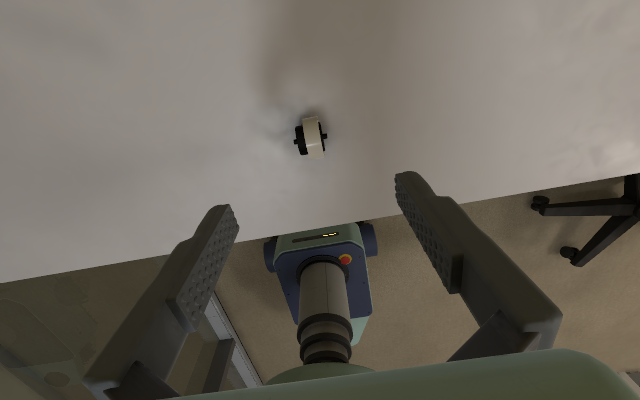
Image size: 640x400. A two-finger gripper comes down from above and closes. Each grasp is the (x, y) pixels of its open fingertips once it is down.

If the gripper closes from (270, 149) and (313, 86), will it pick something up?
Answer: No

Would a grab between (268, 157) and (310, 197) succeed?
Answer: No

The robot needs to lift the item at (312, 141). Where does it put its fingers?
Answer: [[286, 138], [335, 130]]

